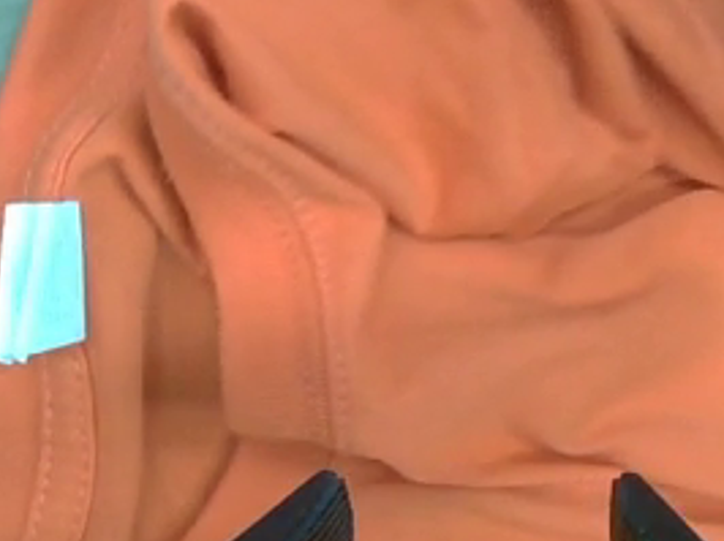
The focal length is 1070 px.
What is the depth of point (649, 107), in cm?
24.2
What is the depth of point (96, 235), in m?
0.204
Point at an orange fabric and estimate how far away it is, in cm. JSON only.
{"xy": [485, 216], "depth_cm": 23.4}
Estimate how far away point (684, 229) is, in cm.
28.0
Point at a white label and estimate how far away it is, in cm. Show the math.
Pixel: (36, 313)
Edges: (39, 205), (39, 352)
Size in the image = 352 - 205 = 147 px
Real size: about 2.6 cm
Distance from the camera = focal length * real size / size in the image = 1070 * 2.6 / 147 = 18.9 cm
